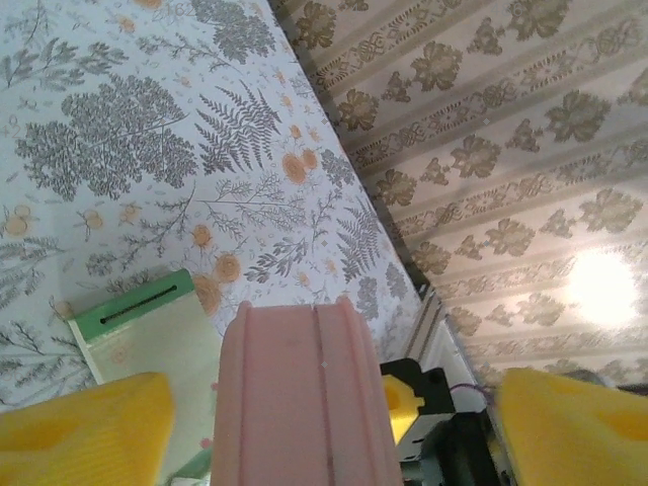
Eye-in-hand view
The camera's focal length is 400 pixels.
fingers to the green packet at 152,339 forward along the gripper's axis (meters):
0.16
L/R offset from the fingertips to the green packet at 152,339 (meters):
left by 0.13
